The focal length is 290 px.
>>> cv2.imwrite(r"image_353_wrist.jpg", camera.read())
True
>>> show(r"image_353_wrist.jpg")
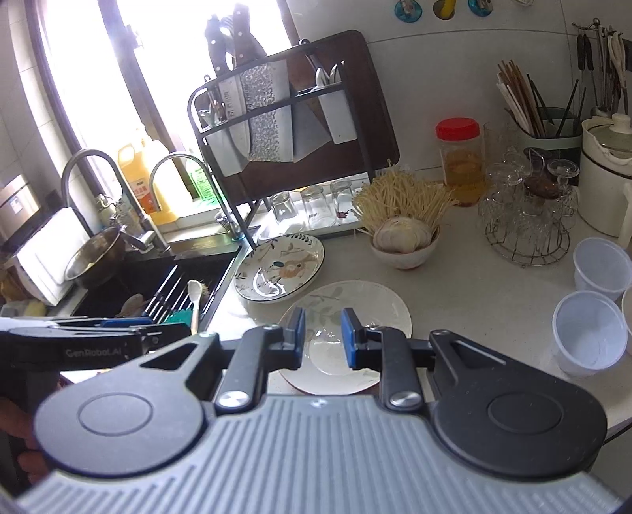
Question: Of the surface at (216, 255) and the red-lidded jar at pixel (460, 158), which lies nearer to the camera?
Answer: From the camera's viewpoint, the closer of the surface at (216, 255) and the red-lidded jar at pixel (460, 158) is the red-lidded jar at pixel (460, 158).

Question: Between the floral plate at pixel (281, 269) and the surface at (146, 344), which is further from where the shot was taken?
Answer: From the camera's viewpoint, the farther of the surface at (146, 344) and the floral plate at pixel (281, 269) is the floral plate at pixel (281, 269).

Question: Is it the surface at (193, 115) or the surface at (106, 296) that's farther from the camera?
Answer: Of the surface at (193, 115) and the surface at (106, 296), the camera is farther from the surface at (106, 296).

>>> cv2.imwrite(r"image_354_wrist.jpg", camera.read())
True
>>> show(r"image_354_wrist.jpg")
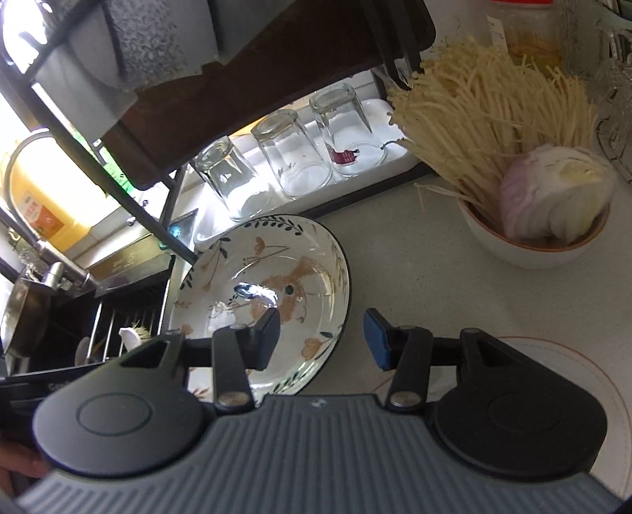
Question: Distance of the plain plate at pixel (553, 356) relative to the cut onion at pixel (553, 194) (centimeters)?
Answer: Measured point to point, the cut onion at pixel (553, 194) and the plain plate at pixel (553, 356) are 8 cm apart.

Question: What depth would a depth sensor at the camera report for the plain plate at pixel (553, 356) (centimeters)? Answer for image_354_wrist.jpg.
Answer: From where the picture was taken, the plain plate at pixel (553, 356) is about 11 cm away.

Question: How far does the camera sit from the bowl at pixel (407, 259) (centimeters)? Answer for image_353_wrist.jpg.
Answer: The bowl at pixel (407, 259) appears at a camera distance of 42 cm.

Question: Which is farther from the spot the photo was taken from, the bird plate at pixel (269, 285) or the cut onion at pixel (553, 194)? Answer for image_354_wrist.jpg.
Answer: Out of the bird plate at pixel (269, 285) and the cut onion at pixel (553, 194), the one further from the camera is the bird plate.

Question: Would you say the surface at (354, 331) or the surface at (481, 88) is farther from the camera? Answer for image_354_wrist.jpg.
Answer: Out of the surface at (354, 331) and the surface at (481, 88), the one further from the camera is the surface at (354, 331).

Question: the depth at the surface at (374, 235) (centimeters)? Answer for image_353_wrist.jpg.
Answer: The camera sees the surface at (374, 235) at a depth of 43 cm.

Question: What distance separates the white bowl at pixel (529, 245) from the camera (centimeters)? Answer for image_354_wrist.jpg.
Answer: The range from the camera to the white bowl at pixel (529, 245) is 13 cm.

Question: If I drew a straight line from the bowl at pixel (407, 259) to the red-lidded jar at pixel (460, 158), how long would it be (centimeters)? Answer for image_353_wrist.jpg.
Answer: Measured in 3D, the distance from the bowl at pixel (407, 259) to the red-lidded jar at pixel (460, 158) is 26 cm.

